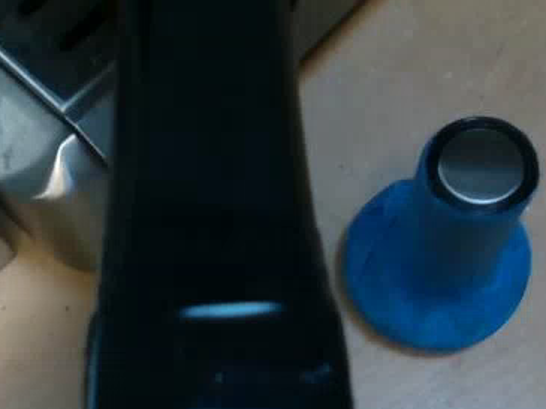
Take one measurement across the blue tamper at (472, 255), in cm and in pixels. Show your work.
Real size: about 4.7 cm
Opposite edges: (398, 181), (519, 302)
Size in the image = sqrt((519 - 398)^2 + (302 - 181)^2) = 171 px
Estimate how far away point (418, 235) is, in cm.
21.9
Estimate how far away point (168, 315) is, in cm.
8.6
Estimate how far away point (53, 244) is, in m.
0.251
